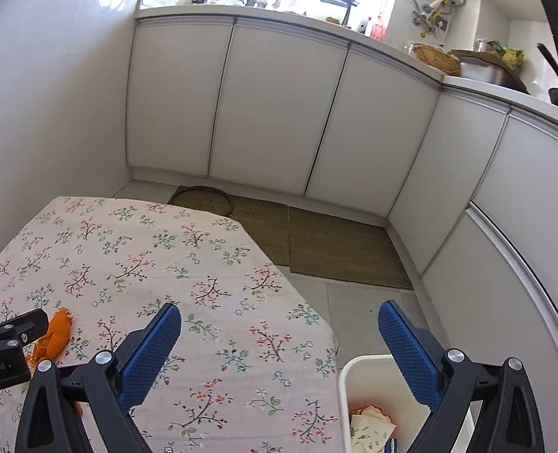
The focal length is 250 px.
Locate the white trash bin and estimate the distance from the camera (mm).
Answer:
(364, 372), 283 mm

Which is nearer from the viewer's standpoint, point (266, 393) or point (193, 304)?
point (266, 393)

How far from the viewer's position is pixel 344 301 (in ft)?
2.312

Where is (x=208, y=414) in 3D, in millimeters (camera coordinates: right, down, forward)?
(-72, 190, 189)

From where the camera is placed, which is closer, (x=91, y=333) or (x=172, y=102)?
(x=91, y=333)

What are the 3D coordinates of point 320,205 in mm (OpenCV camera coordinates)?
(178, -92, 1050)

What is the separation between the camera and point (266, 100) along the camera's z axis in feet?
2.584

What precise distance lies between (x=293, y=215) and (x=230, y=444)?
0.910 metres

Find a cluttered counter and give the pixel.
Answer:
(480, 69)

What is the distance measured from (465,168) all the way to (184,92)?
0.987 meters

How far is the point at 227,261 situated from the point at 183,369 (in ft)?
0.611

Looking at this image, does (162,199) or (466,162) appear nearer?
(466,162)

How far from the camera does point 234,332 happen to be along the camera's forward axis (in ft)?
0.919

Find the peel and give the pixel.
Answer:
(55, 334)

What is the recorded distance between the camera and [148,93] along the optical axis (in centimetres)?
75.0

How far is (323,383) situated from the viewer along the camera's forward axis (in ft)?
0.802

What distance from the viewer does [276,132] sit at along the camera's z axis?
2.807ft

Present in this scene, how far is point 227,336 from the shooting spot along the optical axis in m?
0.273

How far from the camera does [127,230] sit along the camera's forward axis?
35.8cm

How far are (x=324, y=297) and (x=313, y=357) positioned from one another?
1.458 ft
